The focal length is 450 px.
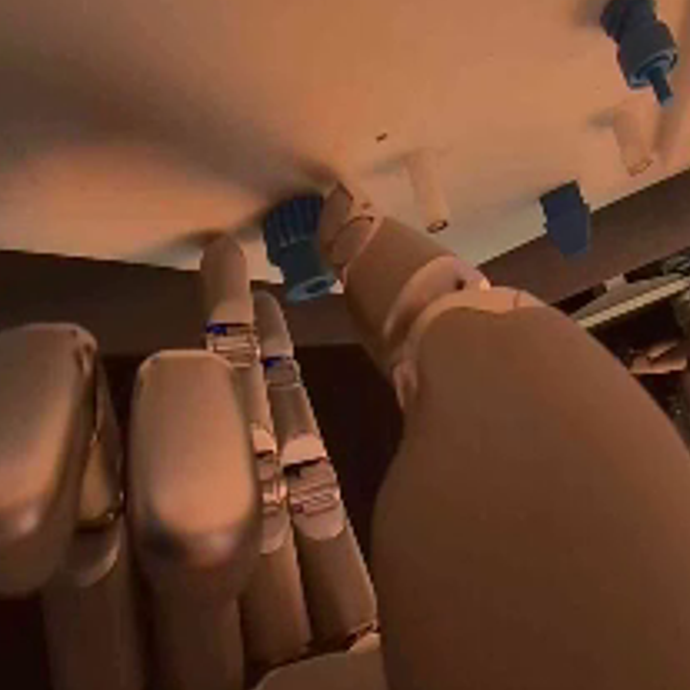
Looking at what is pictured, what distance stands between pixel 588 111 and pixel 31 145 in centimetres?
15.0

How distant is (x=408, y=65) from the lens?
3.55 inches

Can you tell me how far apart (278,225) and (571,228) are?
0.417 feet

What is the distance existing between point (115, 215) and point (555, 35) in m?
0.111

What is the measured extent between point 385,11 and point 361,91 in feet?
0.068

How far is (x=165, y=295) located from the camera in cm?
18.5

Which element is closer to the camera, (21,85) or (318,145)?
(21,85)

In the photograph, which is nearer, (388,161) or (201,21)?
(201,21)

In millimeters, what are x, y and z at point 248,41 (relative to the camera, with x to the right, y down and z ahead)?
(-18, -43, 73)

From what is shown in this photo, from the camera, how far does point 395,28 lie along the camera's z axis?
79 millimetres

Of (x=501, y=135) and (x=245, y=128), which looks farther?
(x=501, y=135)

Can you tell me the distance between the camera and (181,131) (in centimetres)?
8.8

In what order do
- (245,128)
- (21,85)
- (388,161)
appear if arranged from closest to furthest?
(21,85)
(245,128)
(388,161)

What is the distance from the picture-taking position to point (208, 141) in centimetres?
9.4

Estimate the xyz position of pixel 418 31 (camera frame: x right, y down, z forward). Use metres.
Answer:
(0.014, -0.051, 0.082)

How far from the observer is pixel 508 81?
103 millimetres

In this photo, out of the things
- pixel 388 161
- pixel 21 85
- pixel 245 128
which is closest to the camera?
pixel 21 85

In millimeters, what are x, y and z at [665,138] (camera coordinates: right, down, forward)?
(124, -69, 143)

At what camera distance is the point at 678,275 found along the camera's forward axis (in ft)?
4.173

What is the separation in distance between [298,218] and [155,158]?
45mm

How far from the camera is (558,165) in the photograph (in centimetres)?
16.0

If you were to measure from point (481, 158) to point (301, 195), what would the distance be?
0.199 ft

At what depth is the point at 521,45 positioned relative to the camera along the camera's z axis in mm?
91
